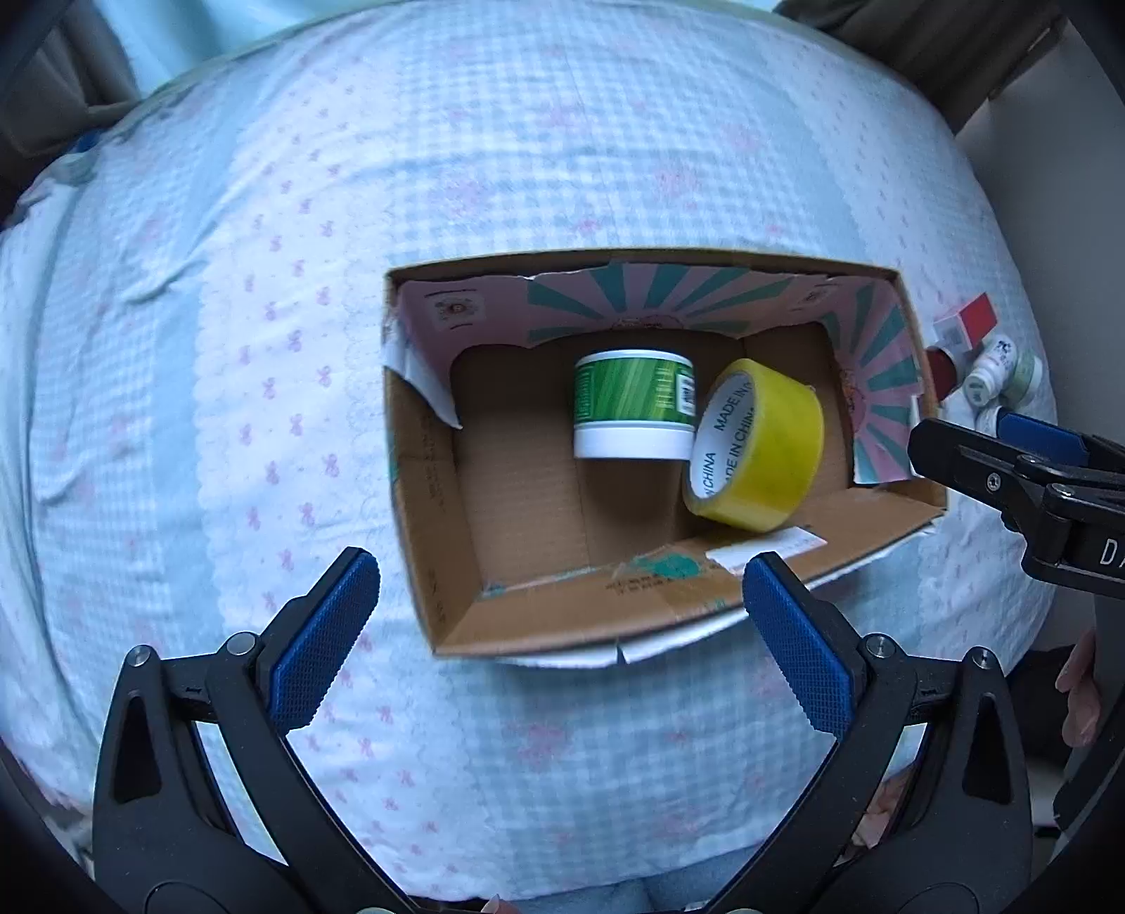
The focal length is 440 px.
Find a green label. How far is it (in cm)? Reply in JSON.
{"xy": [631, 406], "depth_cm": 21.0}
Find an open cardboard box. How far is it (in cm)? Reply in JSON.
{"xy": [451, 486], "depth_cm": 22.9}
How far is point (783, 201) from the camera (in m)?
0.307
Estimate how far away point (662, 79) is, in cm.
31.1
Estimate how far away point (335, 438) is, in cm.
25.1
